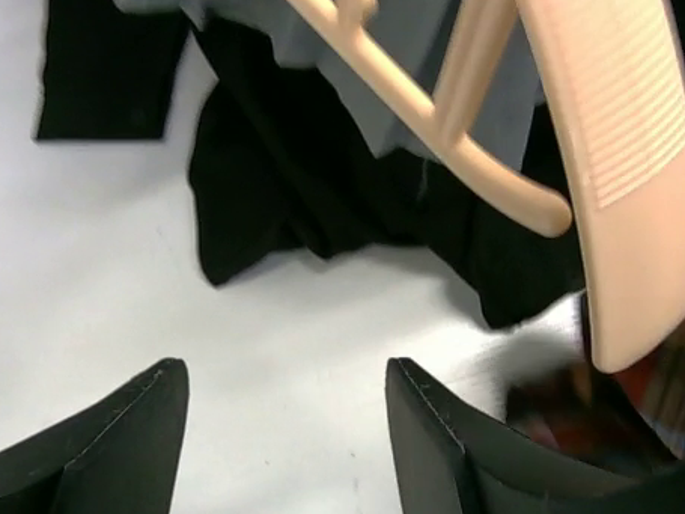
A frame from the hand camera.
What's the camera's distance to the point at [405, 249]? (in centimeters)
approximately 46.9 cm
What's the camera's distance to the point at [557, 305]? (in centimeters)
approximately 44.9 cm
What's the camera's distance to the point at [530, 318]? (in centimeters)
approximately 43.8 cm
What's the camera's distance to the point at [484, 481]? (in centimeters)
approximately 7.3 cm
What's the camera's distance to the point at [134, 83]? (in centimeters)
approximately 51.9 cm
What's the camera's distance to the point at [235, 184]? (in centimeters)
approximately 46.9 cm
